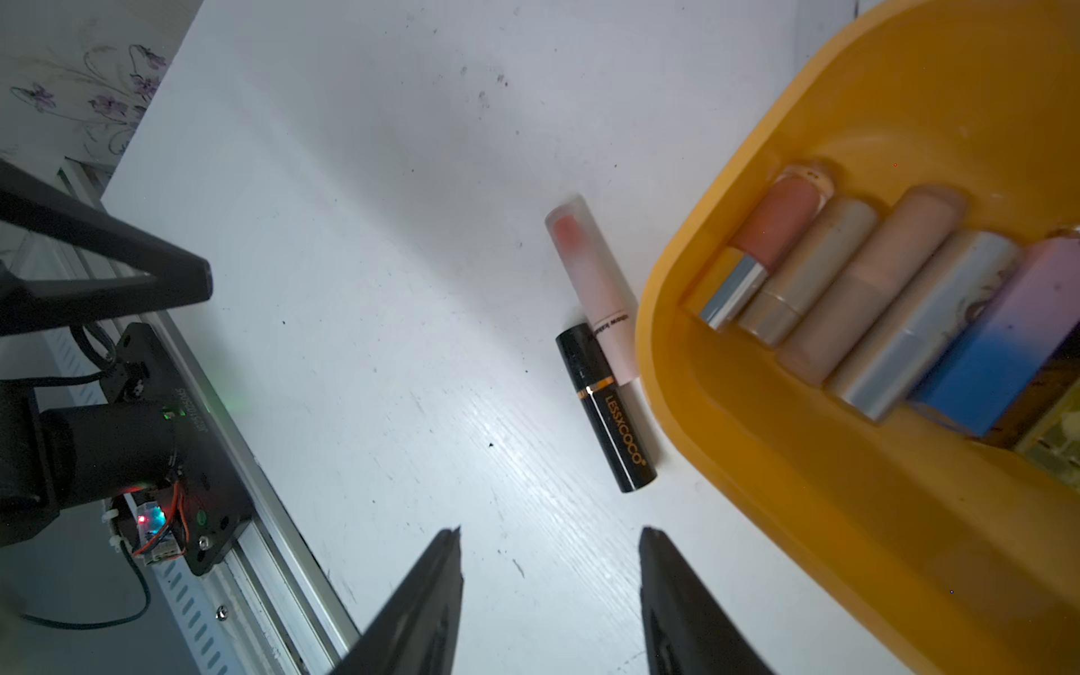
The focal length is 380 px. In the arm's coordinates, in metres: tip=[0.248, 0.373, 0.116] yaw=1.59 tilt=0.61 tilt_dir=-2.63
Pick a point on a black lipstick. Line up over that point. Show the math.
Black lipstick: at (604, 405)
Spot straight below the gripper: (606, 461)
Error right in the picture ≈ -0.001 m
Error up in the picture ≈ 0.025 m
Picture right, in the arm's axes = (cos(yaw), sin(yaw)) = (cos(1.59), sin(1.59)) = (-0.019, 1.000)
Picture up, in the arm's axes = (-sin(yaw), cos(yaw)) = (-1.000, -0.019)
Move = error right * picture right + error up * picture up = -0.001 * (-0.019, 1.000) + 0.025 * (-1.000, -0.019) = (-0.025, -0.001) m
New position = tip + move = (0.248, 0.373) + (-0.025, -0.001) = (0.223, 0.372) m
Length of the move = sqrt((-0.025)^2 + (-0.001)^2) = 0.025 m
Lined up to begin with (within 0.02 m)? 0.025 >= 0.02, so no
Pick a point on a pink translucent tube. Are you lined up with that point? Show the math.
Pink translucent tube: at (594, 287)
Spot straight below the gripper: (606, 461)
Error right in the picture ≈ -0.005 m
Error up in the picture ≈ 0.080 m
Picture right, in the arm's axes = (cos(yaw), sin(yaw)) = (cos(1.59), sin(1.59)) = (-0.019, 1.000)
Picture up, in the arm's axes = (-sin(yaw), cos(yaw)) = (-1.000, -0.019)
Move = error right * picture right + error up * picture up = -0.005 * (-0.019, 1.000) + 0.080 * (-1.000, -0.019) = (-0.080, -0.007) m
New position = tip + move = (0.248, 0.373) + (-0.080, -0.007) = (0.168, 0.366) m
Length of the move = sqrt((-0.080)^2 + (-0.007)^2) = 0.080 m
Lined up (within 0.02 m)? 0.080 >= 0.02, so no
